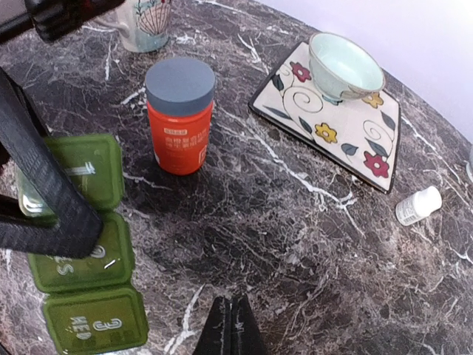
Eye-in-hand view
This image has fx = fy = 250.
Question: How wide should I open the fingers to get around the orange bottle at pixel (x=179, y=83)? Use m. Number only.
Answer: 0.048

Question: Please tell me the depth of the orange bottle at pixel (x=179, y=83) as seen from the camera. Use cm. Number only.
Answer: 16.7

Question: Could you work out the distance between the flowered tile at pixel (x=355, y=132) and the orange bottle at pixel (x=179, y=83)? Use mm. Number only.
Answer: 256

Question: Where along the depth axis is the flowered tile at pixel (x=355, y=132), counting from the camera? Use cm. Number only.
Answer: 31.5

